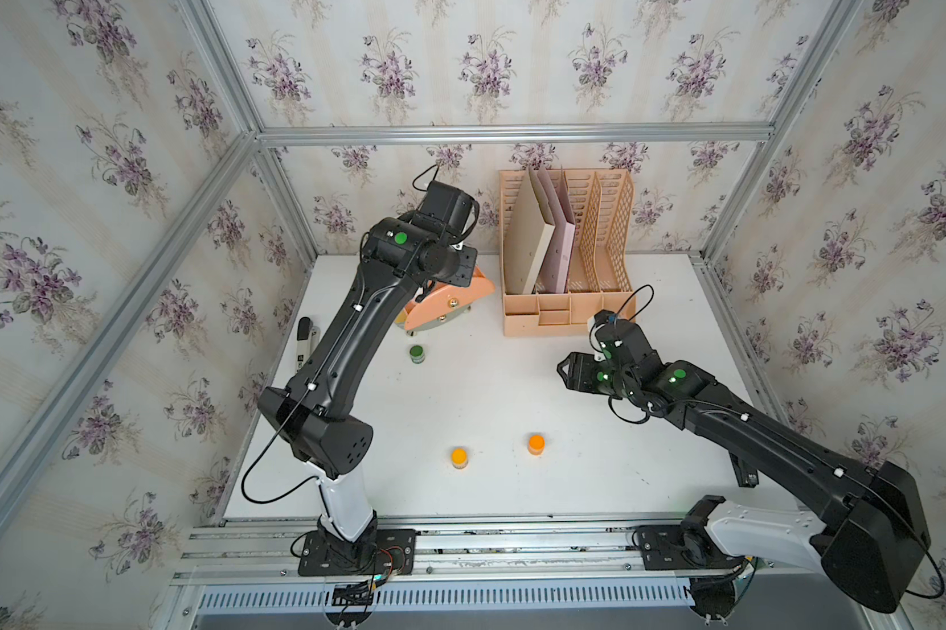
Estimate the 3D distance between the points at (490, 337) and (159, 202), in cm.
70.8
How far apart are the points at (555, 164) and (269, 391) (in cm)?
84.2
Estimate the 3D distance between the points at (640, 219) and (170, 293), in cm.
111.0
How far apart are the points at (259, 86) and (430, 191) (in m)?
0.625
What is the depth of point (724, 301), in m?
1.183
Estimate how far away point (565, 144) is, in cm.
102.8
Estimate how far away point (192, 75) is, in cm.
78.3
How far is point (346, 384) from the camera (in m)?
0.524
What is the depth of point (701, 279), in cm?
119.4
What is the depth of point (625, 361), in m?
0.611
